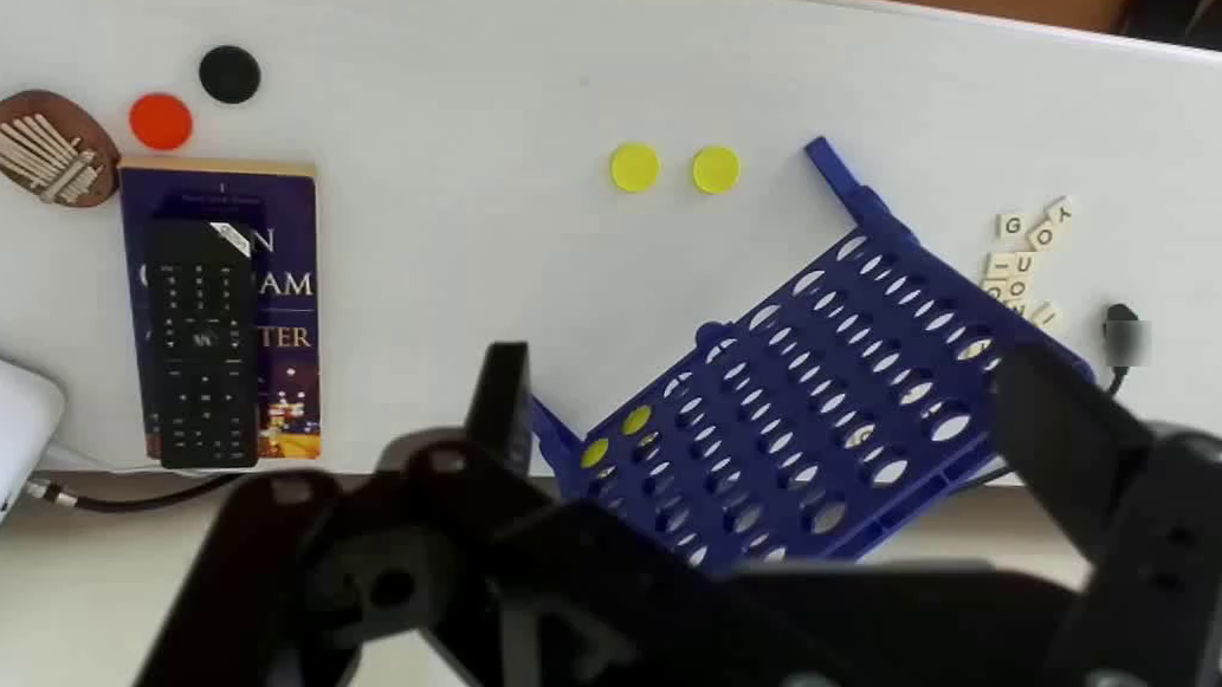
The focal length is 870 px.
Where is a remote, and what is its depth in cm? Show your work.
Pixel: (201, 355)
Opposite edges: (148, 344), (255, 341)
Size in pixels = √((255 - 148)² + (344 - 341)²) = 107 px
Real size ≈ 6.3 cm
Distance = focal length × real size / size in pixels = 870 × 6.3 / 107 = 51.2 cm
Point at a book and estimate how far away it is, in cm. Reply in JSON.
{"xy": [288, 368], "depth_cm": 56.9}
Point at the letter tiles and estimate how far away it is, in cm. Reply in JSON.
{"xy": [1014, 225], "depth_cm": 61.7}
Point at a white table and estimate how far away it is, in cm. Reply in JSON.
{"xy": [458, 190], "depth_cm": 55.0}
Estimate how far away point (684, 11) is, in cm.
52.9
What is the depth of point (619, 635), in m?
0.080
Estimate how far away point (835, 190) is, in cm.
56.0
